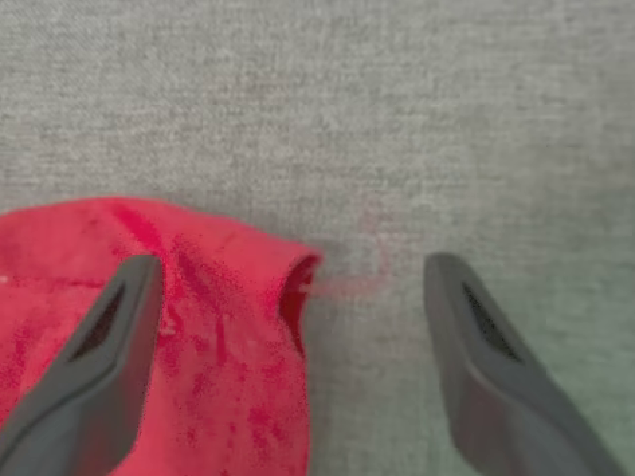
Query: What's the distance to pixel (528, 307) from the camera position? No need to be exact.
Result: ~110 mm
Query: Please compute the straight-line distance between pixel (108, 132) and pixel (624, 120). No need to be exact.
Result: ~96 mm
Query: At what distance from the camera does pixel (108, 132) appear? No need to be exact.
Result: ~130 mm
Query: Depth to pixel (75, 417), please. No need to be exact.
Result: ~74 mm
